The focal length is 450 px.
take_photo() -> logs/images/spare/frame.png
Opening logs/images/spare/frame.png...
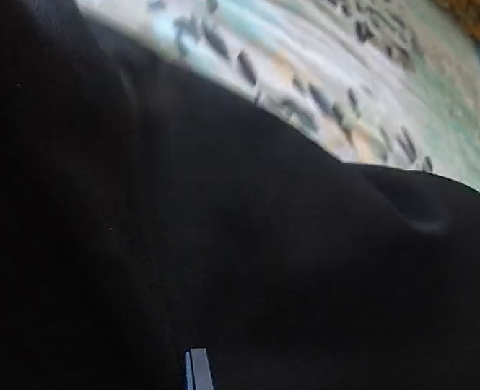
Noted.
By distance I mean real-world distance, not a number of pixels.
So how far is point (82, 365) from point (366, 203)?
146 millimetres
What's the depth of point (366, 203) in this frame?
203 millimetres
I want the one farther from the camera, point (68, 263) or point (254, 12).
point (254, 12)
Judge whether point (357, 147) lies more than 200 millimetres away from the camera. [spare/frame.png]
yes
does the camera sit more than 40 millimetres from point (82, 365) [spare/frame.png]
yes
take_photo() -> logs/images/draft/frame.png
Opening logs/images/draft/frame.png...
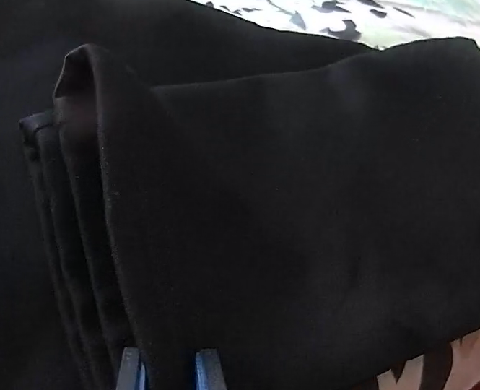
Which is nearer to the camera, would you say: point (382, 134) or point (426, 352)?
point (426, 352)
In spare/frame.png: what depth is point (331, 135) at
333 millimetres
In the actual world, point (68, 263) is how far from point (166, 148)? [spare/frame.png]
57 millimetres
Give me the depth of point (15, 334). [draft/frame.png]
121 millimetres
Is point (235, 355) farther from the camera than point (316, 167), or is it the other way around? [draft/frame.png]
point (316, 167)
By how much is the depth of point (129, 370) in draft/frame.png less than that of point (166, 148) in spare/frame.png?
52 millimetres
